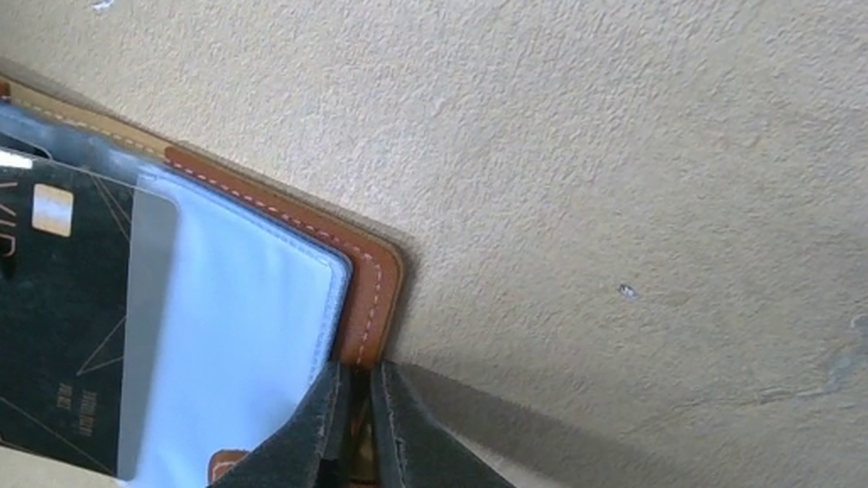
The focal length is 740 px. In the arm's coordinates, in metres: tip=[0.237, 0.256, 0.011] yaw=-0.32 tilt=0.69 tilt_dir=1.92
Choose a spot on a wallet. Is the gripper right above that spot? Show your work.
Wallet: pixel (262, 281)
Going straight down, the gripper lands at: (369, 367)
Gap right in the picture ≈ -0.021 m
Gap up in the picture ≈ 0.017 m
Picture right, in the arm's axes = (cos(yaw), sin(yaw)) = (cos(-0.32), sin(-0.32)) = (0.949, -0.315)
Picture up, in the arm's axes = (-sin(yaw), cos(yaw)) = (0.315, 0.949)
Move = gap right × picture right + gap up × picture up = -0.021 × (0.949, -0.315) + 0.017 × (0.315, 0.949) = (-0.015, 0.023) m
New position = tip + move = (0.237, 0.256) + (-0.015, 0.023) = (0.222, 0.279) m
Distance to move = √((-0.015)² + 0.023²) = 0.027 m
Lined up (within 0.02 m)? 0.027 ≥ 0.02, so no
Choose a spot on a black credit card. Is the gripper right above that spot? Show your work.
Black credit card: pixel (29, 343)
Going straight down, the gripper lands at: (369, 367)
Gap right in the picture ≈ -0.086 m
Gap up in the picture ≈ -0.006 m (measured in the arm's xy plane; from this camera angle, the point appears above the landing spot)
Picture right, in the arm's axes = (cos(yaw), sin(yaw)) = (cos(-0.32), sin(-0.32)) = (0.949, -0.315)
Picture up, in the arm's axes = (-sin(yaw), cos(yaw)) = (0.315, 0.949)
Move = gap right × picture right + gap up × picture up = -0.086 × (0.949, -0.315) + (-0.006) × (0.315, 0.949) = (-0.084, 0.021) m
New position = tip + move = (0.237, 0.256) + (-0.084, 0.021) = (0.153, 0.277) m
Distance to move = √((-0.084)² + 0.021²) = 0.087 m
Lined up (within 0.02 m)? 0.087 ≥ 0.02, so no
